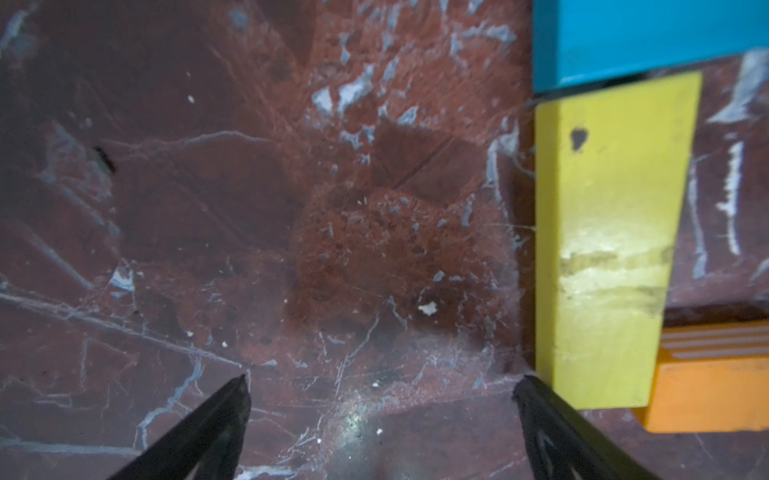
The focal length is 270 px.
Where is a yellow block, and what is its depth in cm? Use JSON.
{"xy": [612, 135], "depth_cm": 6.2}
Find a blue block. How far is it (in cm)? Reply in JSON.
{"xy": [596, 39], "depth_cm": 5.6}
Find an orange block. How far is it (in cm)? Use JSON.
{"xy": [695, 355], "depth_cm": 7.9}
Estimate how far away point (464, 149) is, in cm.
7.9
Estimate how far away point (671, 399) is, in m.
0.083
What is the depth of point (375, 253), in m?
0.094
